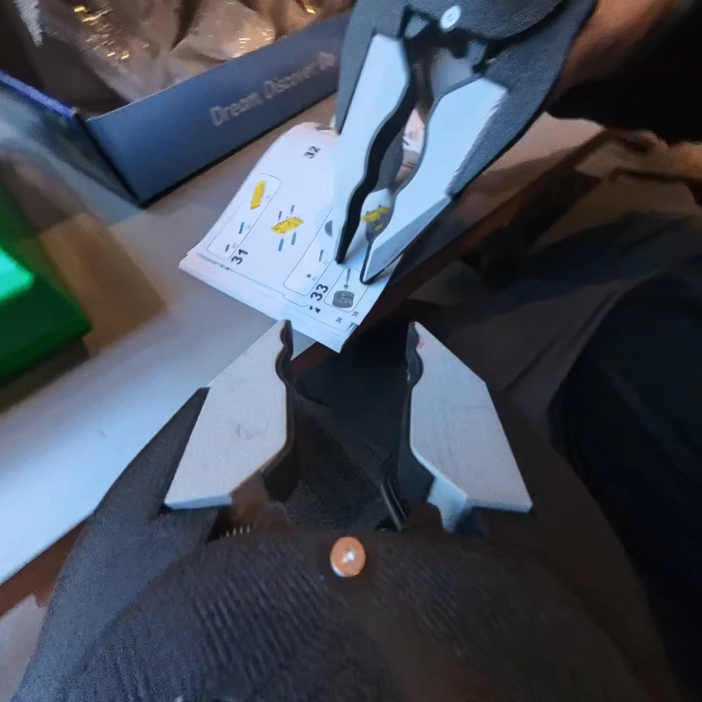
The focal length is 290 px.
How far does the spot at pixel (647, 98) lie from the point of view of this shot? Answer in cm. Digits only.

19.0

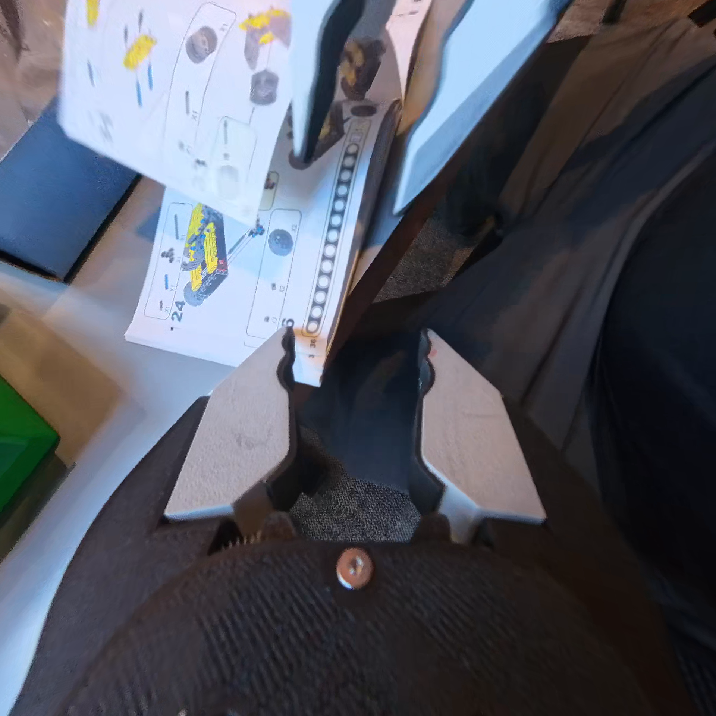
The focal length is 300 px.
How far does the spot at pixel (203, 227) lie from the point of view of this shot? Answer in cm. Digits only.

17.9

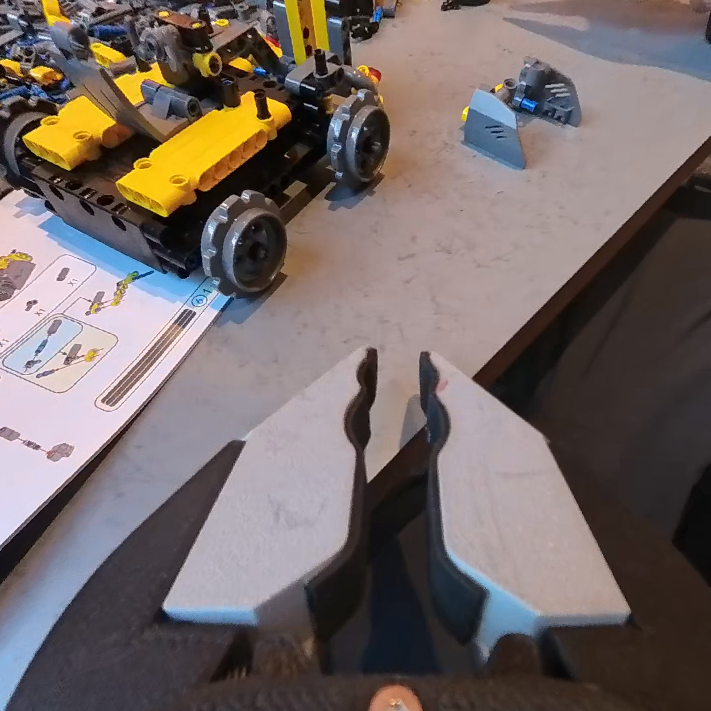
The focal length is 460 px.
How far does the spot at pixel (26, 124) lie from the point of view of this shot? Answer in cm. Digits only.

20.7

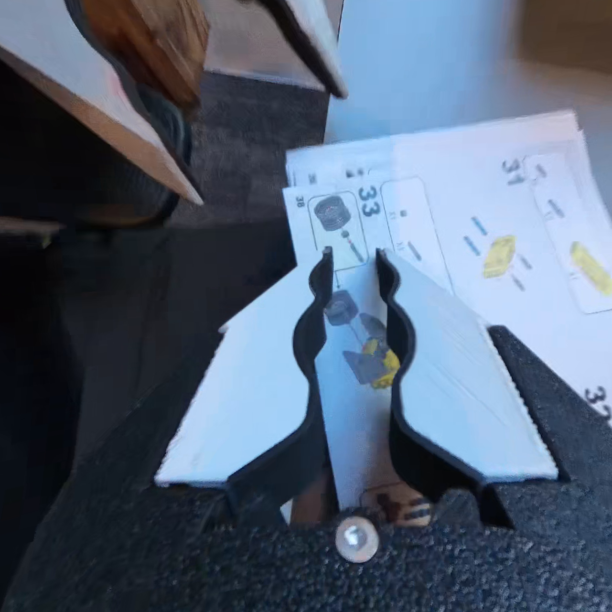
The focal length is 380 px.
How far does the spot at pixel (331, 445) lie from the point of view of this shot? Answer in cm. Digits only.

14.0

